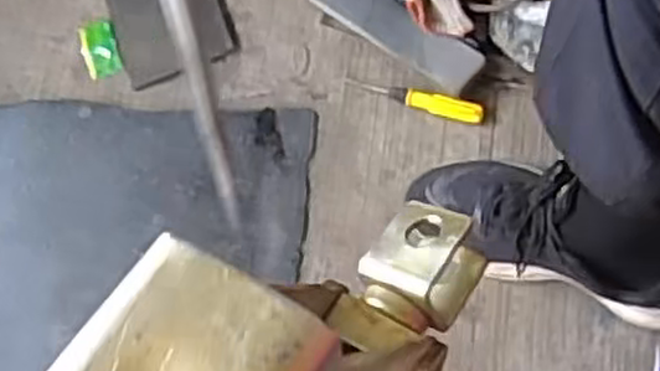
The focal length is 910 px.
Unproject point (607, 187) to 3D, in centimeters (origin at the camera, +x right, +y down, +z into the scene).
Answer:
(19.2, 0.2, 62.9)

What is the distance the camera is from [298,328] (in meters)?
0.17

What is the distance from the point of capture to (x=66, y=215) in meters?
0.86

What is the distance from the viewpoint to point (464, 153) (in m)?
0.84

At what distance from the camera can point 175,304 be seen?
0.17m

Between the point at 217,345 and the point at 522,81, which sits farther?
the point at 522,81

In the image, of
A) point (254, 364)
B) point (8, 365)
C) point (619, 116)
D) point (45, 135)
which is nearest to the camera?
point (254, 364)

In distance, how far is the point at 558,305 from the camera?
2.562ft

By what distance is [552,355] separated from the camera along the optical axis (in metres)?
0.75

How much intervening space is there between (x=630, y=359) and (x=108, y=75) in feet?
1.83

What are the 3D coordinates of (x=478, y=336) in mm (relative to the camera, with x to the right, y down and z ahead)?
(126, 129, 771)

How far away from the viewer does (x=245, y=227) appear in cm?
83.4

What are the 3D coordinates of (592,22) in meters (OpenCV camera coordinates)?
(0.157, -0.097, 0.545)

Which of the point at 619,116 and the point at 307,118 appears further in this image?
the point at 307,118

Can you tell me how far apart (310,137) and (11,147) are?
0.966 ft

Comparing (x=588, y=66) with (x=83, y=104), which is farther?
(x=83, y=104)

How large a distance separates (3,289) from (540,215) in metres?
0.49

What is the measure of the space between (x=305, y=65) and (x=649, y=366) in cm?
42.1

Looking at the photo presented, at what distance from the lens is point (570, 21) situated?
564 millimetres

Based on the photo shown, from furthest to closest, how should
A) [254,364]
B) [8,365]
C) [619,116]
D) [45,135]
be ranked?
[45,135]
[8,365]
[619,116]
[254,364]

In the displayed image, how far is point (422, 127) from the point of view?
85.7 centimetres

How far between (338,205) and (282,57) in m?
0.17

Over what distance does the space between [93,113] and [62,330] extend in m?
0.22
